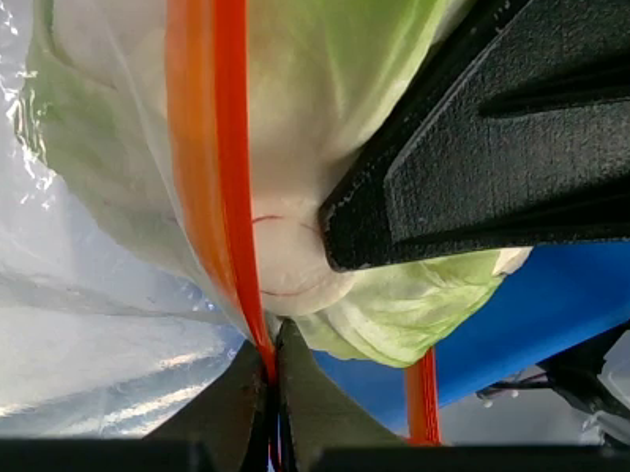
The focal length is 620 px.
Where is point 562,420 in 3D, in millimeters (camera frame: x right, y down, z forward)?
(334, 251, 843)

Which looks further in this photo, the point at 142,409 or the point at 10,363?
the point at 142,409

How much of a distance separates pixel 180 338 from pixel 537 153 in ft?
1.043

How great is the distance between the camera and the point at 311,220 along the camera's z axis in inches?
4.89

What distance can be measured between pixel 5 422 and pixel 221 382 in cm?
29.3

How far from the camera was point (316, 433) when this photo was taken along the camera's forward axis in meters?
0.081

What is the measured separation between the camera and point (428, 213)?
0.108m

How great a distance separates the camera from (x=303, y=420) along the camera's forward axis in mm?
86

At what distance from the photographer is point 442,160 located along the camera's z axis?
104mm

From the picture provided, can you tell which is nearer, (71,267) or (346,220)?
(346,220)

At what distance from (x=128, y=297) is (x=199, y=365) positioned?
0.236 feet

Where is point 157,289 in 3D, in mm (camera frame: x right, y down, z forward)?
(-96, 32, 361)

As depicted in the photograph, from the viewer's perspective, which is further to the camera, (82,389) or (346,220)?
(82,389)

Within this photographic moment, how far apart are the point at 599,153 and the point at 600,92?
1.0 cm

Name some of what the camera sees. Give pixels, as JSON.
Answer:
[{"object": "zipper", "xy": [209, 109]}]

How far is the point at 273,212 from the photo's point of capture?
0.407ft

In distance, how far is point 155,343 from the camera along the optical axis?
0.376 meters

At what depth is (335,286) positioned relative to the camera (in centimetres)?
12.9
